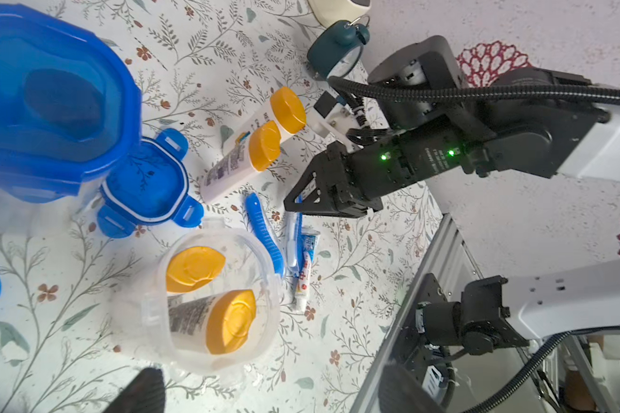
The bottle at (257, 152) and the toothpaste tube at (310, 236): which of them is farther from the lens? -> The toothpaste tube
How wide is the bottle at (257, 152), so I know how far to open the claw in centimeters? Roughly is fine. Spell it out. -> Three centimetres
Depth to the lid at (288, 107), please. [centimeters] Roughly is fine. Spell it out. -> Thirty centimetres
